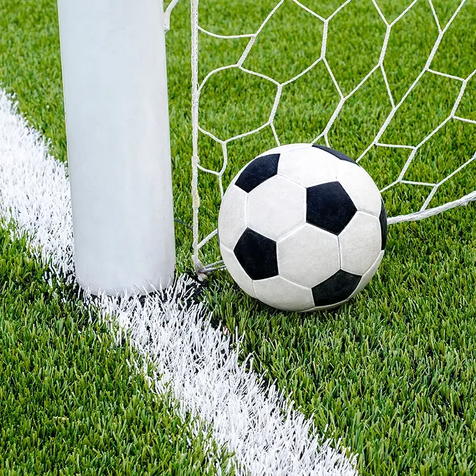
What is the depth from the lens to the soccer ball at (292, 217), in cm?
191.1
